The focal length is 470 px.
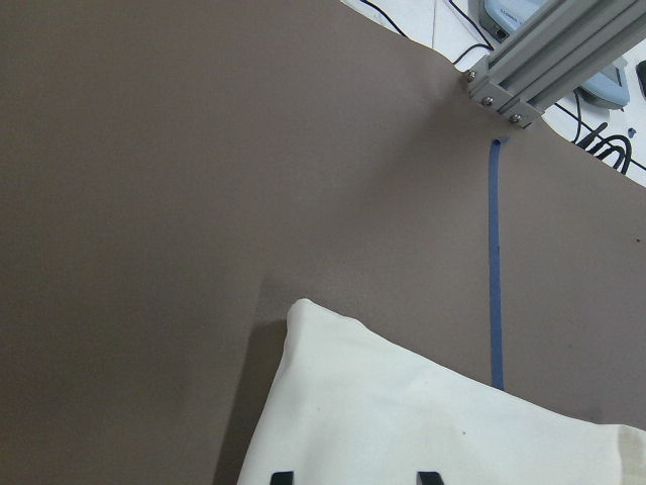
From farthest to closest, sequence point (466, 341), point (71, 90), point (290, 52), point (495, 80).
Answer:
point (495, 80) → point (290, 52) → point (466, 341) → point (71, 90)

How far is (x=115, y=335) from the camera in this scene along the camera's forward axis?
206 mm

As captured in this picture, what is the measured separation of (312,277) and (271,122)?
0.103 meters

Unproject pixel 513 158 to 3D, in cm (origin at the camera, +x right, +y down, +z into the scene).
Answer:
(16.3, -7.5, 40.4)

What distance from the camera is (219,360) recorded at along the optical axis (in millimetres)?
223

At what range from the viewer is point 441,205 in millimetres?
338

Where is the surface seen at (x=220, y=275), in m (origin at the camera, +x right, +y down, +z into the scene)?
(-0.053, 0.015, 0.240)

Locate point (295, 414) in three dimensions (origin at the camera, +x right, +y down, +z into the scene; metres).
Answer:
(-0.014, 0.082, 0.228)

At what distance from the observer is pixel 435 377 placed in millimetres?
276

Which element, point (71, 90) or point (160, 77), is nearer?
point (71, 90)

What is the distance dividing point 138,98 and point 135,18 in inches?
2.27

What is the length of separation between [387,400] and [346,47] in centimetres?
25.6

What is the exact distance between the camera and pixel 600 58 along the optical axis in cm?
34.5

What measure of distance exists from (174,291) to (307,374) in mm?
78

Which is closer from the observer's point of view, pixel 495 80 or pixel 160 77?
pixel 160 77

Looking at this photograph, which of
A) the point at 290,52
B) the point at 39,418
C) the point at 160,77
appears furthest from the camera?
the point at 290,52

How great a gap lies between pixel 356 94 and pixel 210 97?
0.113m

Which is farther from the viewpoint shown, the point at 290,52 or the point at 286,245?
the point at 290,52

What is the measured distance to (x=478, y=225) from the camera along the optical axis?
34.9cm

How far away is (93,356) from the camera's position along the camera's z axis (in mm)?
199

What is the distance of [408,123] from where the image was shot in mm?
356

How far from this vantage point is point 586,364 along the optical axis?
0.348 metres

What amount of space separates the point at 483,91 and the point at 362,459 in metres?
0.305
